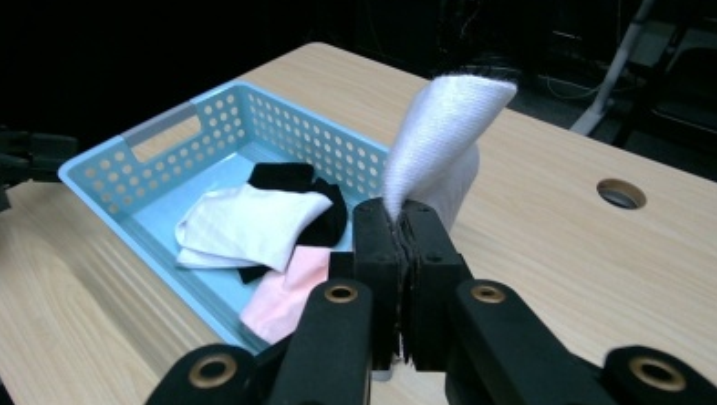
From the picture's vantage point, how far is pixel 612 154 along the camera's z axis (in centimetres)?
48.5

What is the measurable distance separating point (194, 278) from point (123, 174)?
0.133 metres

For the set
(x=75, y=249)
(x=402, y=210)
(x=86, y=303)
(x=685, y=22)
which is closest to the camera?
(x=402, y=210)

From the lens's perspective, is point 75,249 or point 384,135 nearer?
point 75,249

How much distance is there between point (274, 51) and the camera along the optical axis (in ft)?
5.977

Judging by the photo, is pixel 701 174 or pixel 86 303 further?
pixel 701 174

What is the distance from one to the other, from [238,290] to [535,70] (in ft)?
5.436

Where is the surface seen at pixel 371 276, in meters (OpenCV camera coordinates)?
(0.003, 0.015, 0.078)

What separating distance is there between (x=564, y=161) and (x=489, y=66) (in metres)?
1.580

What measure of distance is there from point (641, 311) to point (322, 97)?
18.05 inches

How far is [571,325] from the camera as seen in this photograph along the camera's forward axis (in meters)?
0.327

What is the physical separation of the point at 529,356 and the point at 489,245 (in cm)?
35.0

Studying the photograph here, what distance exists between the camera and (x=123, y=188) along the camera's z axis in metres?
0.397

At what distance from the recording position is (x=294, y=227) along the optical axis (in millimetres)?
353

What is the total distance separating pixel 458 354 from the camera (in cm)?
7.3

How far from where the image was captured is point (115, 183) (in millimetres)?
390

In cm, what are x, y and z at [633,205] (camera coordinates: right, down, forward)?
(30.4, 0.3, 43.7)

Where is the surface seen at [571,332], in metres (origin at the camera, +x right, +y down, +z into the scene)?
(0.175, 0.107, 0.323)

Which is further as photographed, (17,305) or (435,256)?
(17,305)

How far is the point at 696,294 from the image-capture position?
0.347 meters

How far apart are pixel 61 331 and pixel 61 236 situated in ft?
0.388

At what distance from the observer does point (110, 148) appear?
0.374 m

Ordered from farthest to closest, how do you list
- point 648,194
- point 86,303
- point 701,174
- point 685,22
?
point 701,174 → point 685,22 → point 648,194 → point 86,303
